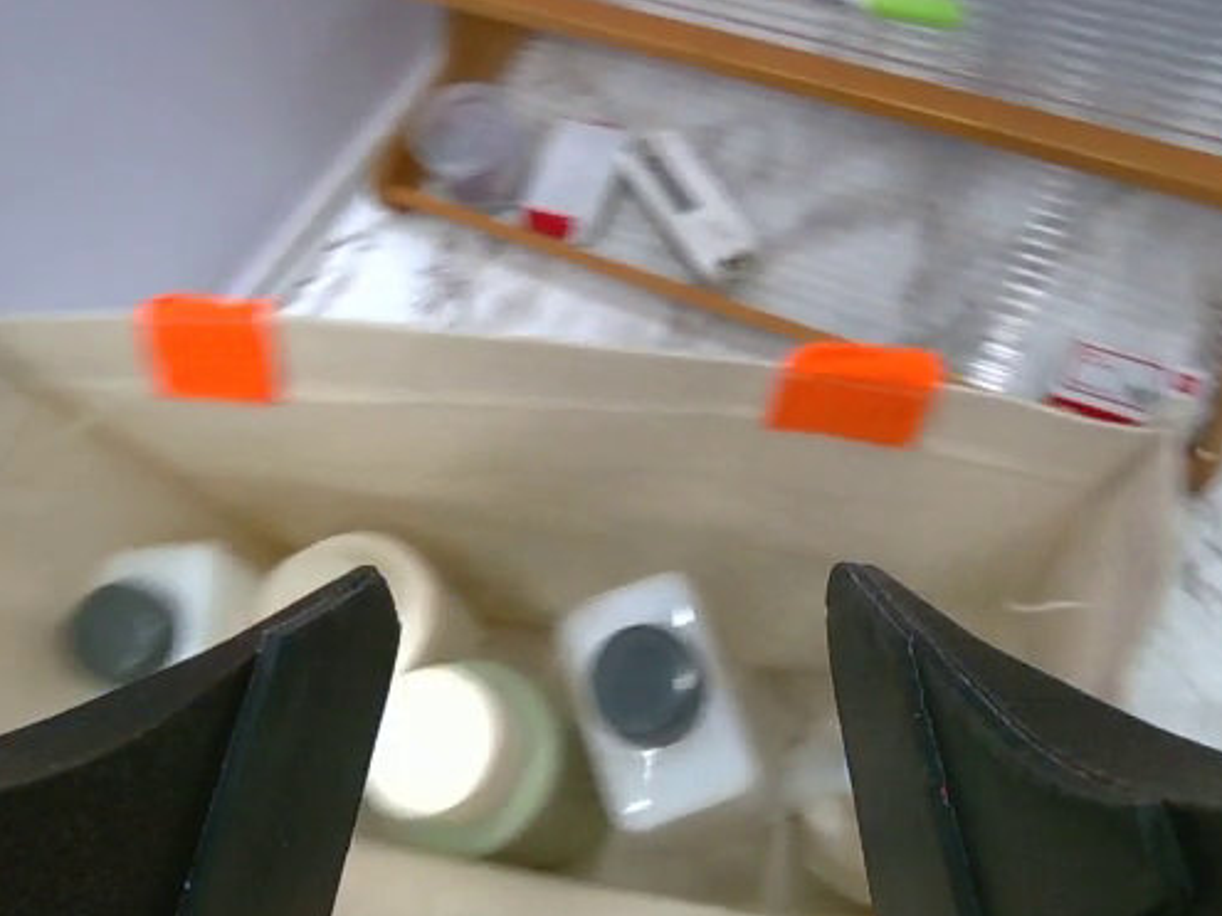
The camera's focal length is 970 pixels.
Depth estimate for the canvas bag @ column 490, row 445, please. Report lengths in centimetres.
31.8 centimetres
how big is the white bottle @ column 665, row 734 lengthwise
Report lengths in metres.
0.072 metres
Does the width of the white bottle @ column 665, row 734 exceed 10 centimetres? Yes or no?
no
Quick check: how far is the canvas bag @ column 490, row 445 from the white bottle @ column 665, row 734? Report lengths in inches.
4.3 inches
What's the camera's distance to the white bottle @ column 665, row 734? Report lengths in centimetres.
28.5 centimetres
